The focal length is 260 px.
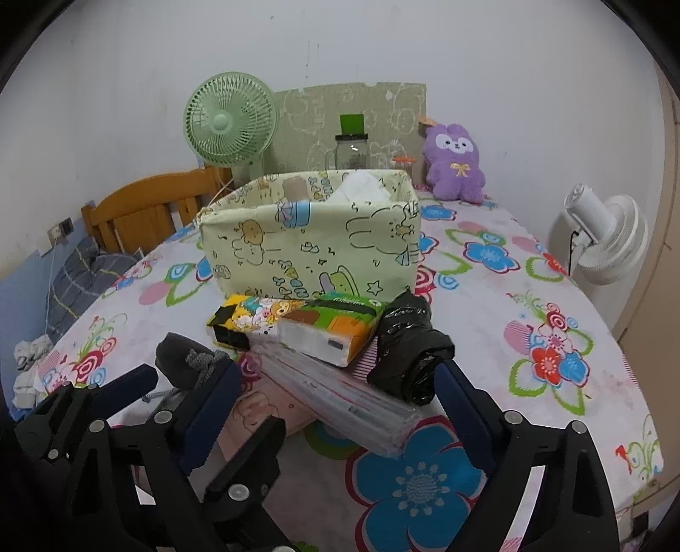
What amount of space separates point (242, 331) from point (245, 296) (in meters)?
0.05

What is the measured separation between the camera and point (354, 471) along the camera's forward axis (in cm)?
12.1

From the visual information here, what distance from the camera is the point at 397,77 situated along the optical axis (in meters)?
0.47

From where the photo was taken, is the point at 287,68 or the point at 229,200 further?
the point at 287,68

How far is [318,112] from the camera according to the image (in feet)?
1.84

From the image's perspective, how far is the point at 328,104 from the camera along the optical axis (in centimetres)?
54.5

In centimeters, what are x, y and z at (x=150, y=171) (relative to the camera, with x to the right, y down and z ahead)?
(-67.6, -43.0, 69.0)

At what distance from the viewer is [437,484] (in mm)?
107

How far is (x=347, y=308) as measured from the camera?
185 millimetres

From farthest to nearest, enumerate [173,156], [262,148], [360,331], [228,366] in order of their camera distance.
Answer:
[173,156] > [262,148] > [360,331] > [228,366]

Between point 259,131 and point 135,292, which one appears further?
point 259,131

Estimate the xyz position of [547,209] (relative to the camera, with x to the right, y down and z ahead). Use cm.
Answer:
(63.7, -24.8, 57.9)

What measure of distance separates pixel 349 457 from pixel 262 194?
0.31 m

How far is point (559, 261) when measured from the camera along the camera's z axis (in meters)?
0.66

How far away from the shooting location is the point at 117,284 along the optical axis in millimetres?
325

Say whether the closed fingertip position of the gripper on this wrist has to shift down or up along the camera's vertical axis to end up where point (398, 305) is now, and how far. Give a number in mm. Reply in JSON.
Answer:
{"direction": "up", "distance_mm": 26}

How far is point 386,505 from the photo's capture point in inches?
4.01

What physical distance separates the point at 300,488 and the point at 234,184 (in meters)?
0.77

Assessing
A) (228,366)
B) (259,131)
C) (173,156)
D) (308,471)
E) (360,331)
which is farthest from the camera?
(173,156)

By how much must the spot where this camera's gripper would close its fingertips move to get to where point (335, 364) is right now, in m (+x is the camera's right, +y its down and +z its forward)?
(-0.003, 0.008, 0.027)

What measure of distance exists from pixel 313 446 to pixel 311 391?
0.04 meters

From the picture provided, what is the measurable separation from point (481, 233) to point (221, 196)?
2.280ft

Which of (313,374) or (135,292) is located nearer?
(313,374)

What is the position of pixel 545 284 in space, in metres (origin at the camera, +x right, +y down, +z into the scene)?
(0.249, -0.008, 0.241)

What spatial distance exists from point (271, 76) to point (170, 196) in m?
0.51

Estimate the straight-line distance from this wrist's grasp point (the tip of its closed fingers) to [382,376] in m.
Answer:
0.03

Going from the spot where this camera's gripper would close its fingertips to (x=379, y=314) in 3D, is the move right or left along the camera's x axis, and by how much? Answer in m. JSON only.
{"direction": "right", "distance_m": 0.030}
